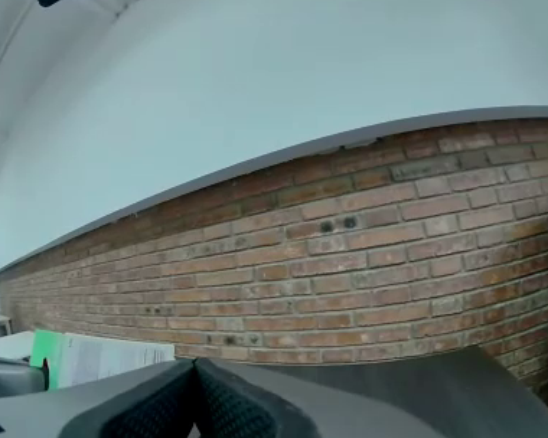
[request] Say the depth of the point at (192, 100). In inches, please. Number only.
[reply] 27
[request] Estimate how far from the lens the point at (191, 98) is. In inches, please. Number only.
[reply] 28
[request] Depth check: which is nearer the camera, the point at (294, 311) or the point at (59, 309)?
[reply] point at (294, 311)
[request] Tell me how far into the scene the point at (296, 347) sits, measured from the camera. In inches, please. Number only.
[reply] 26
